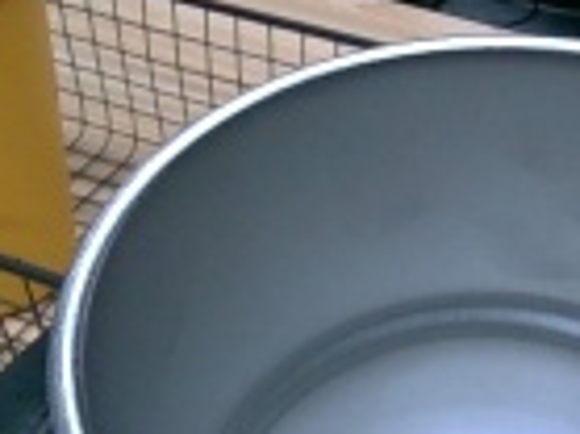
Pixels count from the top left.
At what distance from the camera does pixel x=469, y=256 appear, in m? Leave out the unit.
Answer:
0.108
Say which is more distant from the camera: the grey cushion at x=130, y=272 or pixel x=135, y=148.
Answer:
grey cushion not visible
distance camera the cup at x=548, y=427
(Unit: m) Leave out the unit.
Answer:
0.118
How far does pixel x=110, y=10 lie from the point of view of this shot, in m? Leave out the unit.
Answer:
0.499
